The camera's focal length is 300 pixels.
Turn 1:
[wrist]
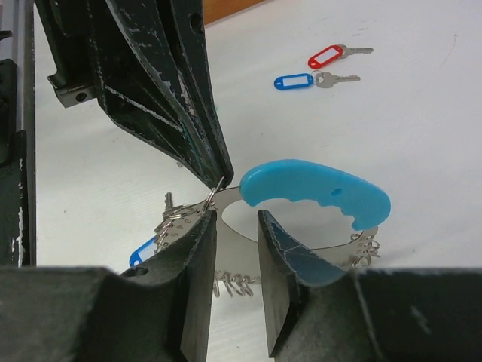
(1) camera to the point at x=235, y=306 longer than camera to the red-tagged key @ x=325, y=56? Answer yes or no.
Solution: No.
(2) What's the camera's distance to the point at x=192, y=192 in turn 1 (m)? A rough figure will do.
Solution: 0.31 meters.
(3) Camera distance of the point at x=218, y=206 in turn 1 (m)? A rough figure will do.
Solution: 0.16 meters.
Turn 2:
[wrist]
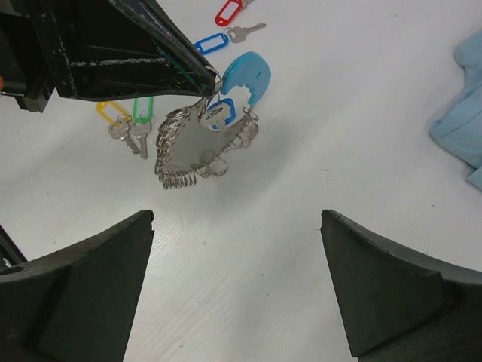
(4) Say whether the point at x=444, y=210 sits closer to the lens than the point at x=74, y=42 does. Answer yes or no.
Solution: No.
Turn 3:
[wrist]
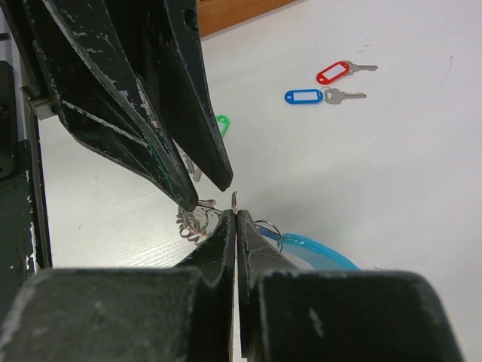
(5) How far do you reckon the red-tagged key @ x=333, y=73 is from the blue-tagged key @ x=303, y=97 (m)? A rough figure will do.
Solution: 0.06 meters.
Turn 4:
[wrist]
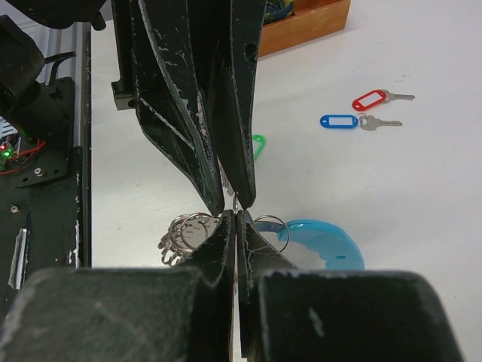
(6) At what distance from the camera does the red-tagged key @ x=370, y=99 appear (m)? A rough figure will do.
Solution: 0.40 meters.
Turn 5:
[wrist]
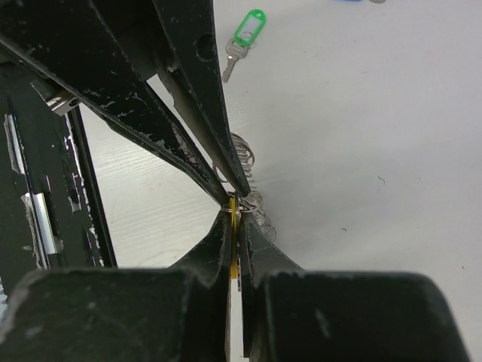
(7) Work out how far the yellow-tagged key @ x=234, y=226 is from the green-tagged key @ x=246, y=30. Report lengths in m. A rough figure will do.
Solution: 0.29 meters.
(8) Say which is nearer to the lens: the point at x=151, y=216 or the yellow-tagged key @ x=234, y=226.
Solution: The yellow-tagged key @ x=234, y=226.
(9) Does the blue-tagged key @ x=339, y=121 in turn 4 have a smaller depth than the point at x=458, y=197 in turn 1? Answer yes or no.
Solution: No.
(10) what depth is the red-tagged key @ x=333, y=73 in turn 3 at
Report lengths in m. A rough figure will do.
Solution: 0.39 meters.
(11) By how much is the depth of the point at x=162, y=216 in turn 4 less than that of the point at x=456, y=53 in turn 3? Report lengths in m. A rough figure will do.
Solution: 0.05 meters.
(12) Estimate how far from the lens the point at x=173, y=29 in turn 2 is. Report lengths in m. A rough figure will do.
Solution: 0.16 meters.
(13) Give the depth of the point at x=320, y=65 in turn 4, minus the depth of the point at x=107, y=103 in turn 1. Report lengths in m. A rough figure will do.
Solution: 0.29 meters.
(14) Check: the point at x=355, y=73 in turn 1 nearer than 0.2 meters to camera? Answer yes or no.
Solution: No.
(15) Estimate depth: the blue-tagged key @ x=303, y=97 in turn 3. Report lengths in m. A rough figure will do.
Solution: 0.37 meters.
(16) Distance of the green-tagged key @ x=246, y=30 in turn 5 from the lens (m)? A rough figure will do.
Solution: 0.33 meters.
